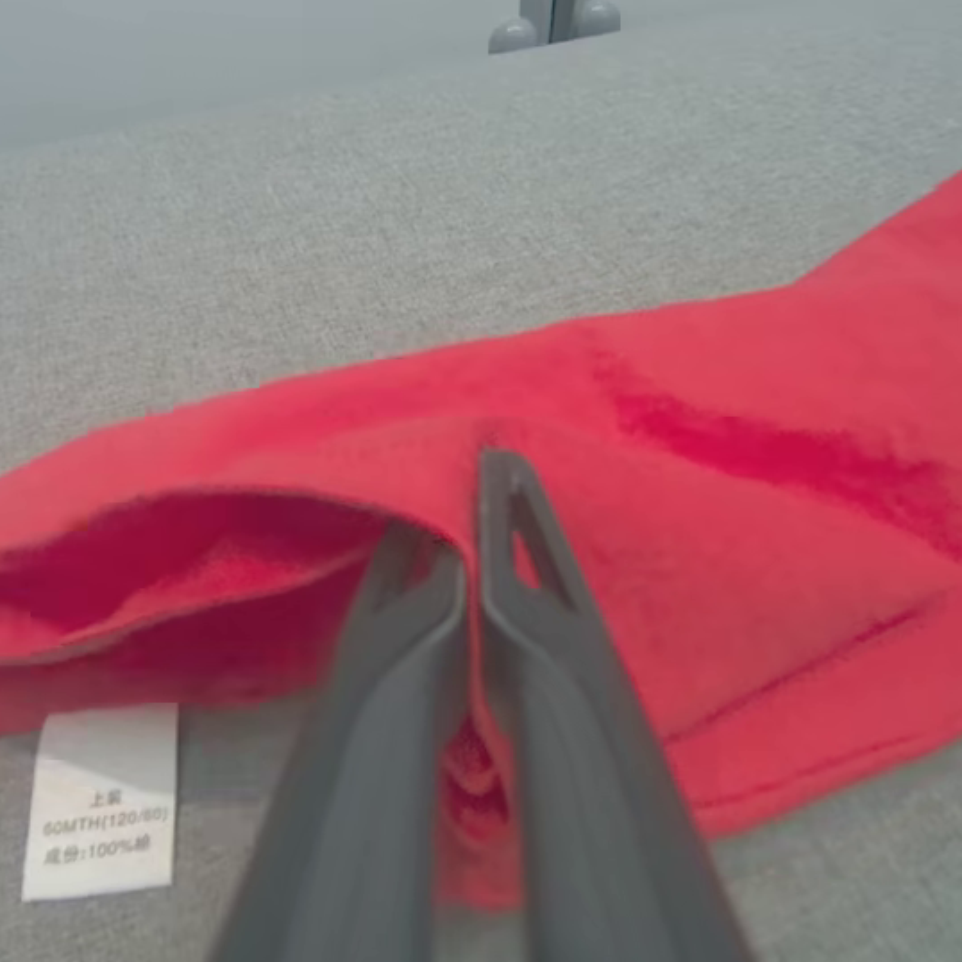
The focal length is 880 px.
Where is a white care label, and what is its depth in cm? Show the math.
Pixel: (104, 800)
Edge pixels: (99, 894), (102, 710)
Apparent span = √((102 - 99)² + (894 - 710)²) = 184 px
Physical span ≈ 3.2 cm
Depth = focal length · physical span / apparent span = 880 · 3.2 / 184 = 15.3 cm
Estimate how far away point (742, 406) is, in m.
0.162
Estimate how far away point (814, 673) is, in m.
0.162
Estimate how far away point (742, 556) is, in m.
0.139
